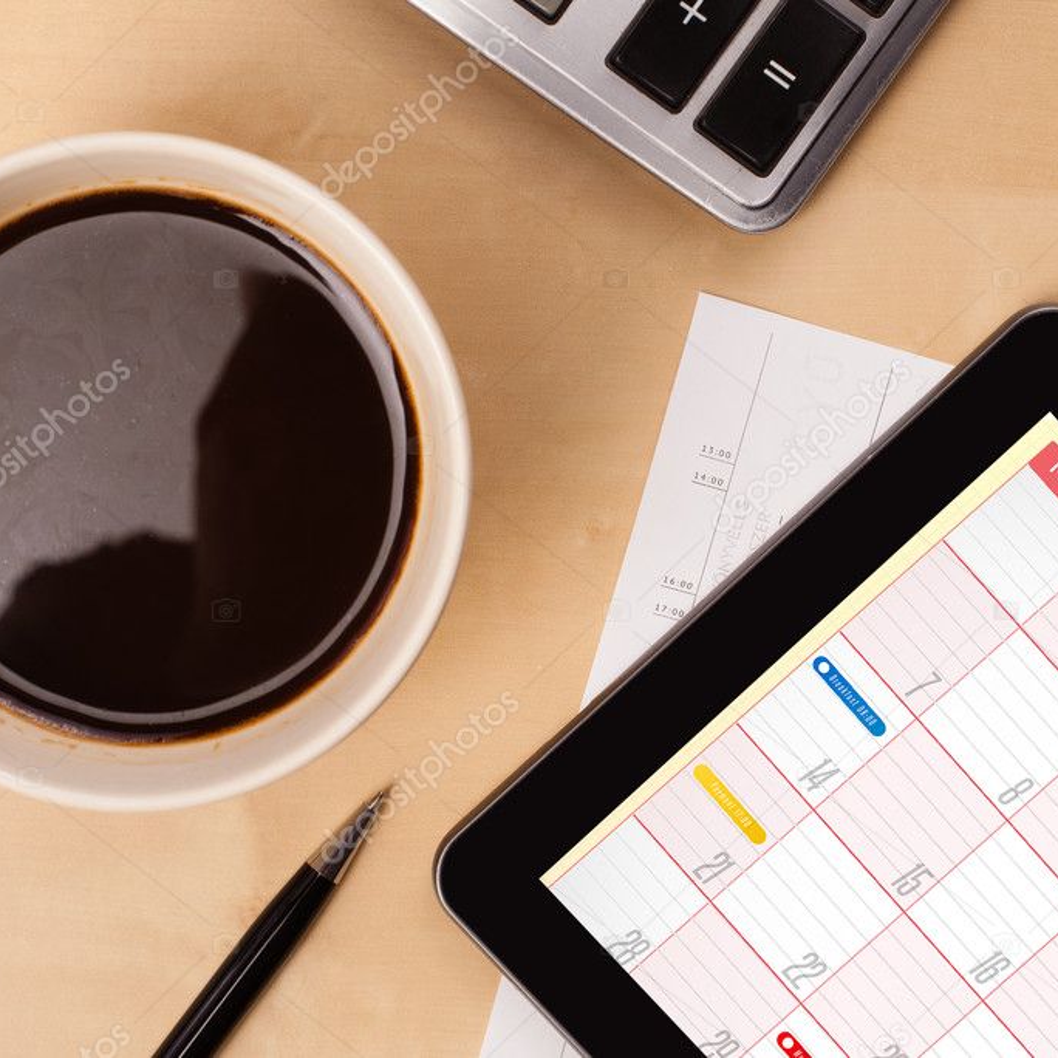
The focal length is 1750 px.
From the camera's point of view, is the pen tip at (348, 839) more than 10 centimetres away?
Yes
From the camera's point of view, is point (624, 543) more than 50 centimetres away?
No
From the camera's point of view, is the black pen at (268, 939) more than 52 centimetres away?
No
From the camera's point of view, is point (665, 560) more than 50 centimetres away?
No
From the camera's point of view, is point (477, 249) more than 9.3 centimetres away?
Yes
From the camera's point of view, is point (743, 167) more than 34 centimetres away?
No
